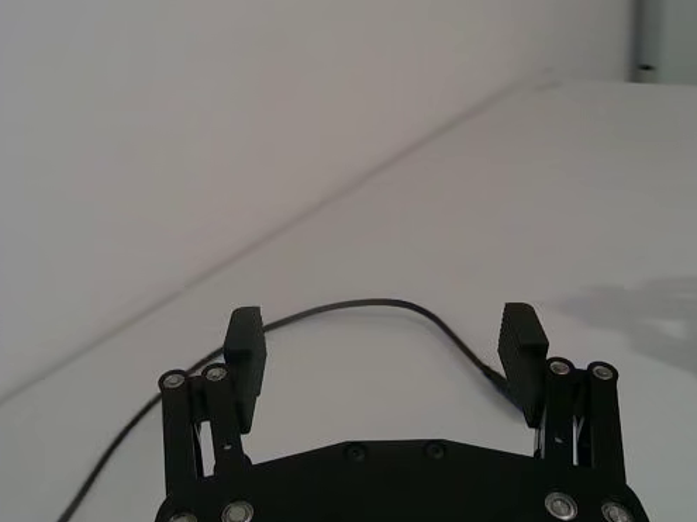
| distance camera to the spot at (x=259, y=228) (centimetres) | 56 |
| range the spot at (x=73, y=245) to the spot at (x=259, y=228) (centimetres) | 18 |
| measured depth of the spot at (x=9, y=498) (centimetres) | 34 |
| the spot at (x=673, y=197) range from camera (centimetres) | 52 |
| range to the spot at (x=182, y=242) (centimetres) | 51 |
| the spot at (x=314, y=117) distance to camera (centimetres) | 58 |
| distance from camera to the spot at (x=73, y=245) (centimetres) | 44 |
